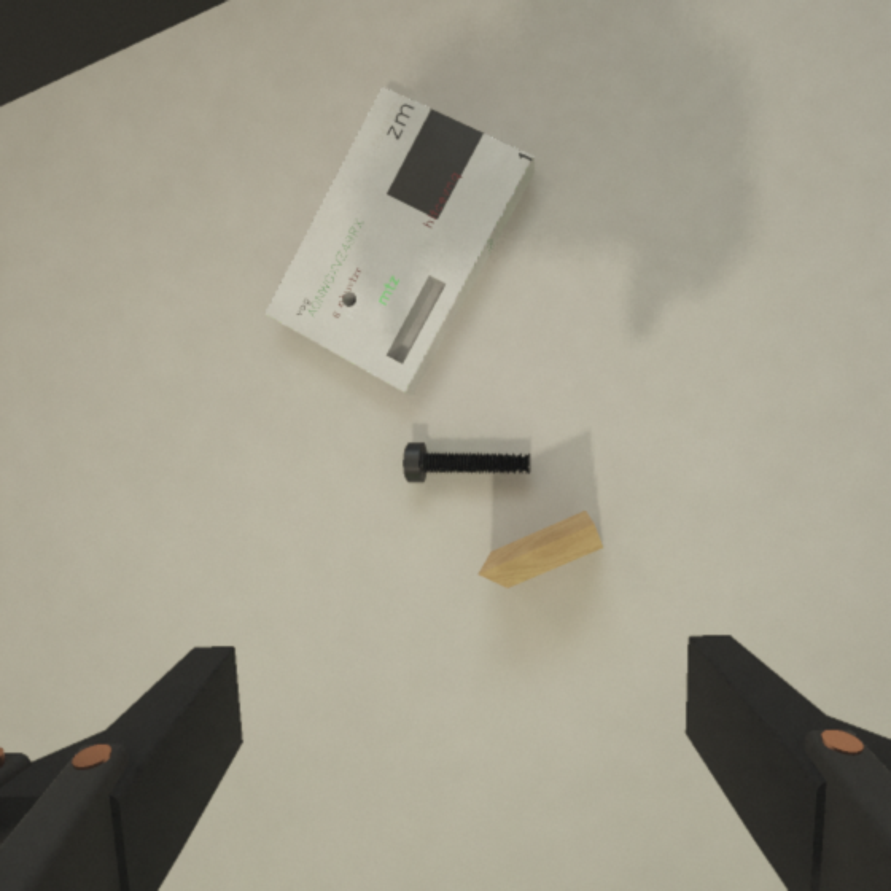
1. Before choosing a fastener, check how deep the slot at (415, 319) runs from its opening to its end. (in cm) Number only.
1.3
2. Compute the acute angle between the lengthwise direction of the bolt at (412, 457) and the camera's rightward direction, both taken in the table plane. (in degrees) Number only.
0
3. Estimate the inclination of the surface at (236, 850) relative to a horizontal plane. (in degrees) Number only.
0
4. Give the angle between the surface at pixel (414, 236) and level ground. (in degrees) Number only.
0
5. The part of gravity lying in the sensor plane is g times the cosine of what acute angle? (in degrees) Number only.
80
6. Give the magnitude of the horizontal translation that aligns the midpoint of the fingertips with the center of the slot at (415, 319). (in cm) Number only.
11.7
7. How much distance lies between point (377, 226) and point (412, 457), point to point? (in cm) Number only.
10.8
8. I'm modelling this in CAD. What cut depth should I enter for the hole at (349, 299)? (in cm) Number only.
1.2
